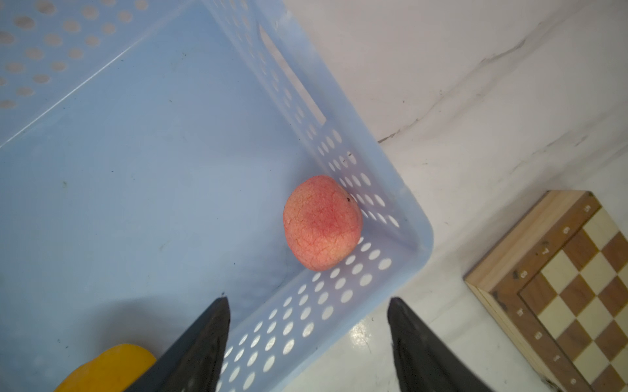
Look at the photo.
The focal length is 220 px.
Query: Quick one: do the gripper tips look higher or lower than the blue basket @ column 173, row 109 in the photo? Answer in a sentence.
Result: In the photo, the gripper tips appear lower than the blue basket @ column 173, row 109.
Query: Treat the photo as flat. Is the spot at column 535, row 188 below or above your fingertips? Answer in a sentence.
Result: The spot at column 535, row 188 appears above the fingertips in the photo.
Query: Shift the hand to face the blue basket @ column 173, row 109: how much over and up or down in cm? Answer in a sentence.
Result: Relative to where the gripper currently aims, the blue basket @ column 173, row 109 lies 11.0 centimeters left and 6.1 centimeters up.
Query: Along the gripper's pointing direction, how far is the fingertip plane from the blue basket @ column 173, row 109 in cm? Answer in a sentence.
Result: Along the tool axis, the blue basket @ column 173, row 109 sits beyond the tool tip by 12.3 centimeters.
